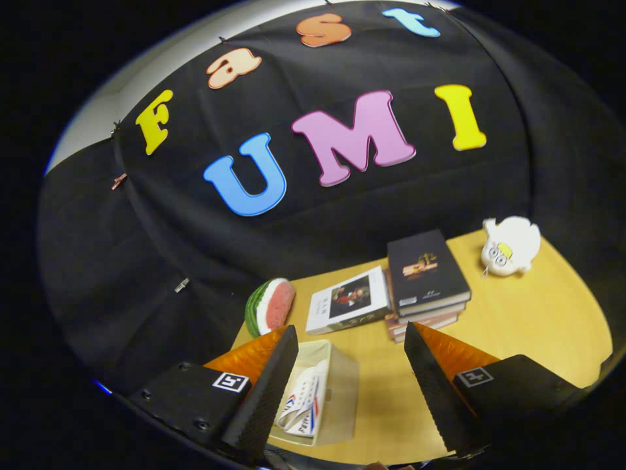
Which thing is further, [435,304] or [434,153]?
[434,153]

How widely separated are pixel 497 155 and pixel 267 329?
44.31 inches

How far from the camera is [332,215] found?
0.827 meters

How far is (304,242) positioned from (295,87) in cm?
71.2

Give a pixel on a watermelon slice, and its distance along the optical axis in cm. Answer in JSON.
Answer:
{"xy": [270, 306], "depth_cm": 67.9}

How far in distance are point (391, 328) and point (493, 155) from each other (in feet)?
2.678

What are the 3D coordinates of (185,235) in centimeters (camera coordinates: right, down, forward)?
(-68.7, -0.3, 100.2)

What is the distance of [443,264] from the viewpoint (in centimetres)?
43.9

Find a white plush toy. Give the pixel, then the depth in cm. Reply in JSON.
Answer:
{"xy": [509, 245], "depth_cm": 37.5}

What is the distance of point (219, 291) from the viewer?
1.121 metres

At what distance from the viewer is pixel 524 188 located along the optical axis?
0.582 meters

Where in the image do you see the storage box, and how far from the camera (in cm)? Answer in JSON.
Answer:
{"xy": [335, 393], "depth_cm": 28.9}

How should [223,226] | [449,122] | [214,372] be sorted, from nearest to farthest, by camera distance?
[214,372] < [449,122] < [223,226]

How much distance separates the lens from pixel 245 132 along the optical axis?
707 mm

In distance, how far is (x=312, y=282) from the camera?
857mm

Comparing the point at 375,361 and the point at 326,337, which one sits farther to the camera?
the point at 326,337

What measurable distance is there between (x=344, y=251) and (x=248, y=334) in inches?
22.82

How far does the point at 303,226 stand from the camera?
876 mm

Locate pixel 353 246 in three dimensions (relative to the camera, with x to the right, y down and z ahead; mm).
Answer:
(168, 55, 883)

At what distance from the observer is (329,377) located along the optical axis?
0.300m
